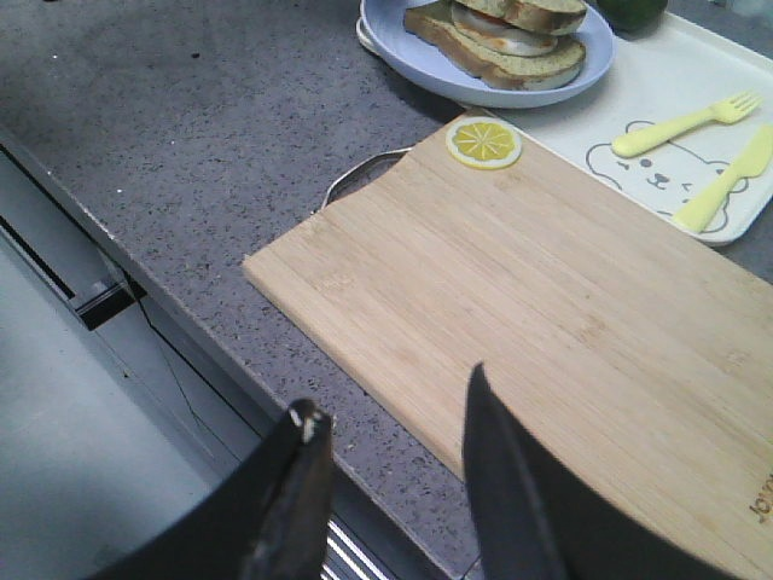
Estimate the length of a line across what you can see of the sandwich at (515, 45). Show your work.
True size ≈ 12.8 cm
Endpoints: (435, 45), (582, 45)
Size in pixels = 582 − 435 = 147 px
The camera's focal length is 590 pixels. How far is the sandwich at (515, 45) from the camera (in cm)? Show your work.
Distance from the camera = focal length × true size / size in pixels = 590 × 12.8 / 147 = 51.4 cm
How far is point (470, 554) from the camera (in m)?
0.298
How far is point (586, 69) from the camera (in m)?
0.512
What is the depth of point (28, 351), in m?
1.211
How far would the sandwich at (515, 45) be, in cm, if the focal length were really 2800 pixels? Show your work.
Distance from the camera = focal length × true size / size in pixels = 2800 × 12.8 / 147 = 243.8 cm
